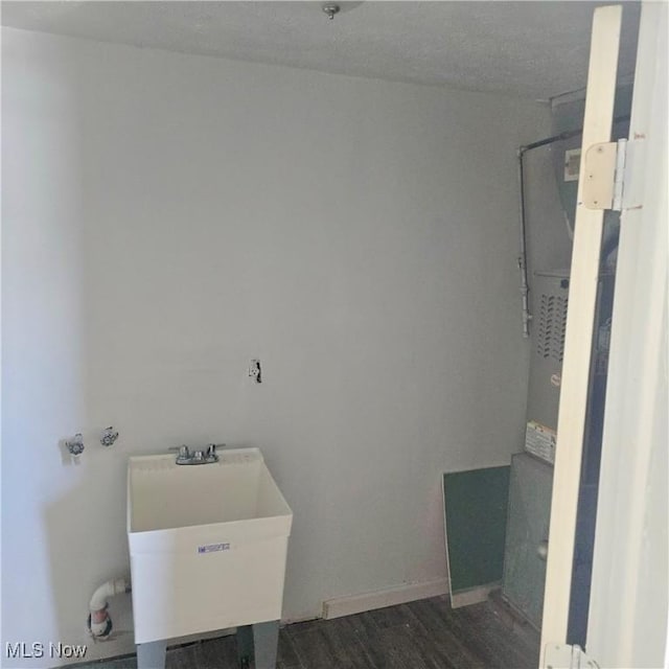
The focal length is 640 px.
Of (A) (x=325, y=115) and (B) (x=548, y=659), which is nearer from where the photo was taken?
(B) (x=548, y=659)

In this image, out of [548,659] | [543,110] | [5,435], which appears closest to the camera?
[548,659]

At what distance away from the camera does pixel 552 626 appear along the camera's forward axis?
104 cm

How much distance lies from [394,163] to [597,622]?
61.6 inches

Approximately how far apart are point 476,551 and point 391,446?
56cm

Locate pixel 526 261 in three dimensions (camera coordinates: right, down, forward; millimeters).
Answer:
(716, -271, 2375)

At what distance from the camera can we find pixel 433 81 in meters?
2.09

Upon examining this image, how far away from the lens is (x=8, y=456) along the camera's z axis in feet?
6.11

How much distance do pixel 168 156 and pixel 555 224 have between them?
4.45ft

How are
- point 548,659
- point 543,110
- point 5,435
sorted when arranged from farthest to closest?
point 543,110 → point 5,435 → point 548,659

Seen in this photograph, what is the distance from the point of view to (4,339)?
180cm

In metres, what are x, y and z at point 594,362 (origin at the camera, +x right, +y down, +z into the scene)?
(0.41, 0.04, 1.00)

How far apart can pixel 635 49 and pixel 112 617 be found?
6.83ft

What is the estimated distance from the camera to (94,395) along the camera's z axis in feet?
6.31

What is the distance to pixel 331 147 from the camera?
6.79 feet

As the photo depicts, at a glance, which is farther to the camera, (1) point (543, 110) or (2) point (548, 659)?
(1) point (543, 110)

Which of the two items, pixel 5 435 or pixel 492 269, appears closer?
pixel 5 435

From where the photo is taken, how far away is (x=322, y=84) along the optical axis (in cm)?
202

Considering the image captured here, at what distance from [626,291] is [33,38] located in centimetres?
164

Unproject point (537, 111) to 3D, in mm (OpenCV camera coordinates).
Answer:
(736, -808, 2301)

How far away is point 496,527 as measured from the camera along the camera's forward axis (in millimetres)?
2451

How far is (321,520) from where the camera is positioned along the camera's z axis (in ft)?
7.42

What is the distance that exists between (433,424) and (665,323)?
4.97 ft
